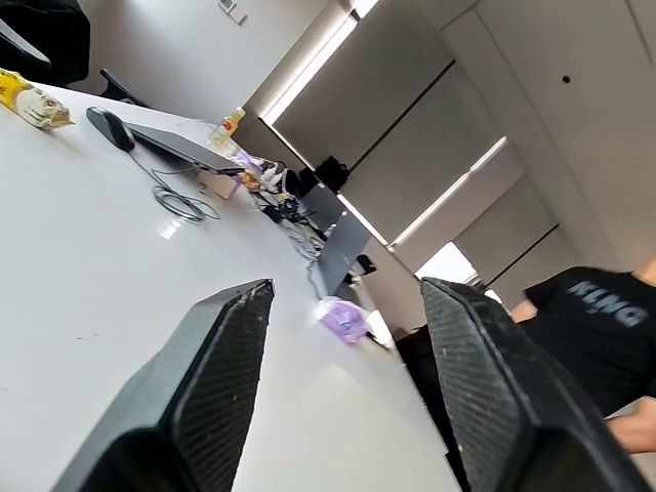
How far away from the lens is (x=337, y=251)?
3.358ft

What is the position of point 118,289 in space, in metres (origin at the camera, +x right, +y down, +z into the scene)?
(-0.238, 0.025, 0.336)

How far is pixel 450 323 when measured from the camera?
79 mm

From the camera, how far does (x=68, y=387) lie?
0.227 m

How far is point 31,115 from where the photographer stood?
42.3cm

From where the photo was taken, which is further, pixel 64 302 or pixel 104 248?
pixel 104 248

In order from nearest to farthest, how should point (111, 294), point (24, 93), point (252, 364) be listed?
point (252, 364) < point (111, 294) < point (24, 93)

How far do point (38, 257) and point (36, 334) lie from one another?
9.1cm

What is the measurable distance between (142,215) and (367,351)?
2.084 ft

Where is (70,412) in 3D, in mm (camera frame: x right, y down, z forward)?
(-188, 102, 216)

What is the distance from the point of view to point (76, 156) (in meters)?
0.464

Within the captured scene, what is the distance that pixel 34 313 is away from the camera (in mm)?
247

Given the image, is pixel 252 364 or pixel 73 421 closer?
pixel 252 364

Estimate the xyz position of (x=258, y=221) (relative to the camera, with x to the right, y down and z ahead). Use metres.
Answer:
(-0.261, -0.145, 1.005)

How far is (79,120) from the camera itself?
0.557 meters

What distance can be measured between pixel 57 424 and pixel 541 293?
1.133 metres

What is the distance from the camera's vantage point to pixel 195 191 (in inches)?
29.37

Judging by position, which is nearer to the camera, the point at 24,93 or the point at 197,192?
the point at 24,93

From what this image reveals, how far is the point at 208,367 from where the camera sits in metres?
0.060

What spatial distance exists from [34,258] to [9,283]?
4.2 cm

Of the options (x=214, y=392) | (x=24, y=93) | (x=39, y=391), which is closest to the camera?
(x=214, y=392)

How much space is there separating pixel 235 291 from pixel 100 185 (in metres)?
0.507

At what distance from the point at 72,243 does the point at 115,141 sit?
0.363 meters
